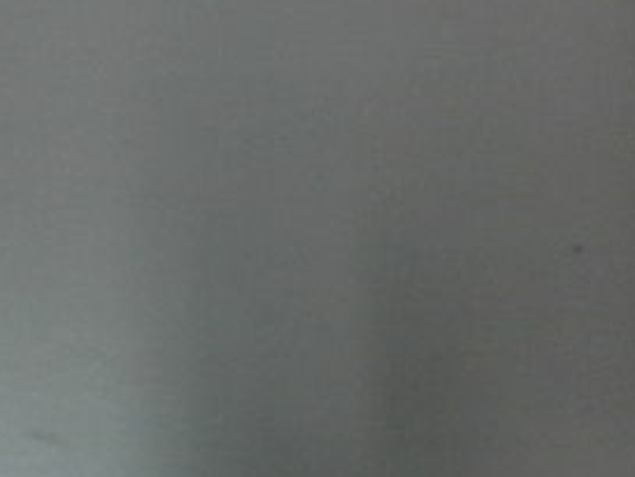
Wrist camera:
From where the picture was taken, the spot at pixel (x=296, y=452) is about 34.7 cm away.
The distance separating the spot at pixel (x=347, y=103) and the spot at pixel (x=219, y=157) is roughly 4.5 cm.
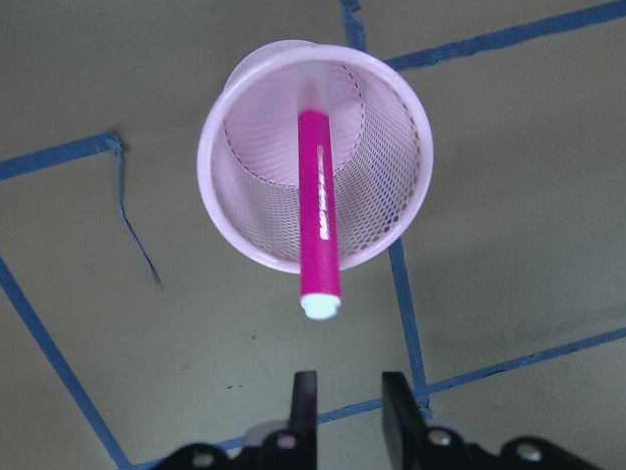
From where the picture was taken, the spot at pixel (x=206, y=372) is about 33.4 cm away.
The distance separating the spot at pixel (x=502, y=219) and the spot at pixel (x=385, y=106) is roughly 14.5 cm.
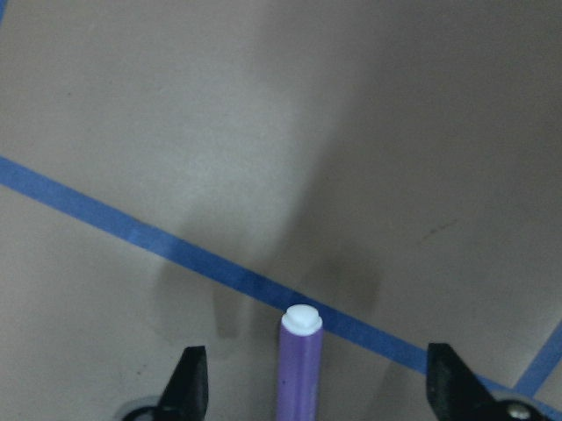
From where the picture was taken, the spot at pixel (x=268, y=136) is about 15.4 cm away.
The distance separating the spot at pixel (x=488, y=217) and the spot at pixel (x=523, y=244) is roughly 1.9 cm.
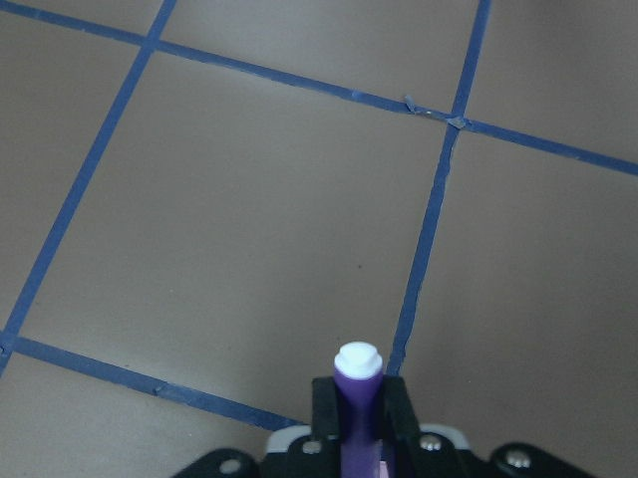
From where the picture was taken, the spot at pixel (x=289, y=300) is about 31.3 cm away.
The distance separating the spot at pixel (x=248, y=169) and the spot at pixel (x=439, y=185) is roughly 13.7 cm.
